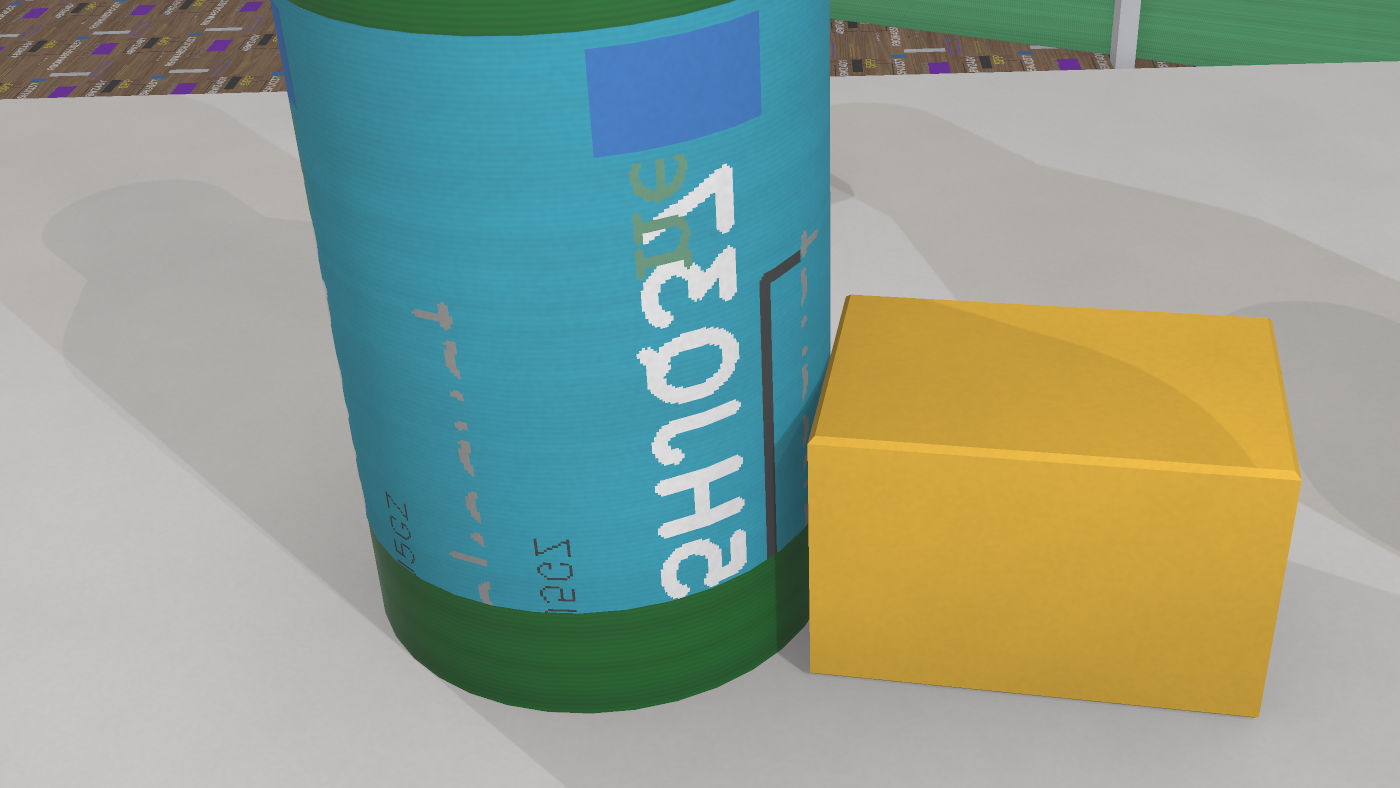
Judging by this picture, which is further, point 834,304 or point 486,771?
point 834,304

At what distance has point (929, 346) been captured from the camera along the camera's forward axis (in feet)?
0.630

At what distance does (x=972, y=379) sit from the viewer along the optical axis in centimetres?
18.5

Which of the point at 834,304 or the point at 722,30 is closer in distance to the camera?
the point at 722,30

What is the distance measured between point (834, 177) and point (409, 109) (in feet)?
0.552

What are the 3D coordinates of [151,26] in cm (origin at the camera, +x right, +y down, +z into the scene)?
(-100.3, -67.2, 301.3)

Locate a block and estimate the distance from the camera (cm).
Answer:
(1051, 502), 17.5 cm

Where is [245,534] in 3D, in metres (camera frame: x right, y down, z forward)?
(-0.062, 0.019, 0.224)

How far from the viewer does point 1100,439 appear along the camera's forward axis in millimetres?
174

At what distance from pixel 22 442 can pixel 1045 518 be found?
155 mm

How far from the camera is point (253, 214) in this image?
31.1 cm

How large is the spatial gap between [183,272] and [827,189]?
153mm

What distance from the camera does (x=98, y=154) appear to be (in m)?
0.339

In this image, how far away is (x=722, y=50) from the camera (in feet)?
0.508

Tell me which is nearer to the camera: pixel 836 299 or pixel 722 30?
pixel 722 30

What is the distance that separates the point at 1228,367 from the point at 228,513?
5.25 inches

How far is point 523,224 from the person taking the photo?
0.158 meters

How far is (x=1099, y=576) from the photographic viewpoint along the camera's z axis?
17.9 centimetres
